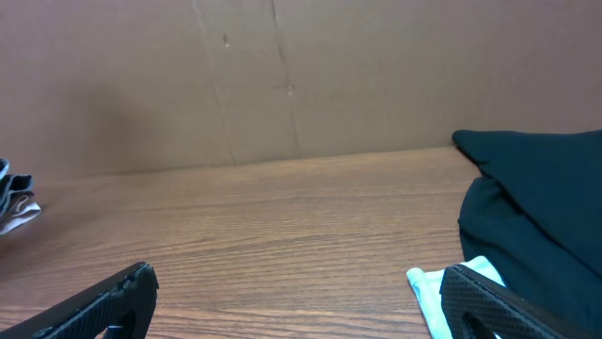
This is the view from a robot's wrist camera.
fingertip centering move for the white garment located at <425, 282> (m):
0.13 right, 0.16 down
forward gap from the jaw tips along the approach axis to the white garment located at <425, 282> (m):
0.16
